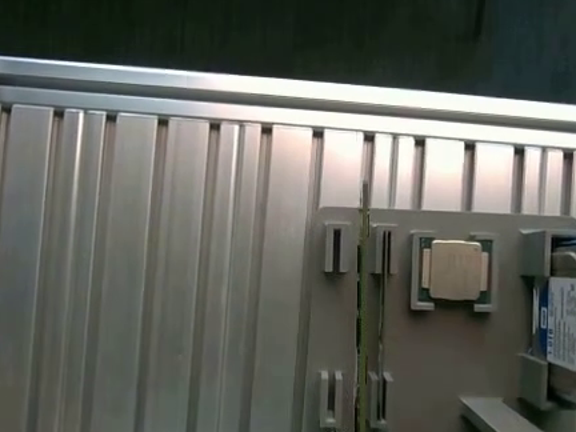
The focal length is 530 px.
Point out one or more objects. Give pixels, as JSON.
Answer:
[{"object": "ram", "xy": [364, 315]}]

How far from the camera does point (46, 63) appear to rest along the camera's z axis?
1.397ft

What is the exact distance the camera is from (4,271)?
411 mm

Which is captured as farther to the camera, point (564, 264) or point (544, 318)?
point (544, 318)

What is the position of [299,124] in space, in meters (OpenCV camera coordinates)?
(0.010, -0.070, 0.415)

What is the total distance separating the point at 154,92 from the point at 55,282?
16.3 cm

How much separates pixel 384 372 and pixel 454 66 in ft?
3.596

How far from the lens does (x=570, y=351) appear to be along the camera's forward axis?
1.048 ft

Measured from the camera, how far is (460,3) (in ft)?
4.327

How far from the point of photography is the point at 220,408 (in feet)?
1.286

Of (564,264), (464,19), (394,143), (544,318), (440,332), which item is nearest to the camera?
(564,264)

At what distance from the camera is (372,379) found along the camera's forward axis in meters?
0.368

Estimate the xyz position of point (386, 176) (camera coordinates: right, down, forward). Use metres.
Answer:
(0.077, -0.030, 0.408)

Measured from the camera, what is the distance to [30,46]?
132.2 centimetres

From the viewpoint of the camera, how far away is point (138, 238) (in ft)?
1.344

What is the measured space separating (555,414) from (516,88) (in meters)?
1.094

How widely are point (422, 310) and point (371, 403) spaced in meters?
0.079

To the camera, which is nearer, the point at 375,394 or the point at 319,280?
the point at 375,394
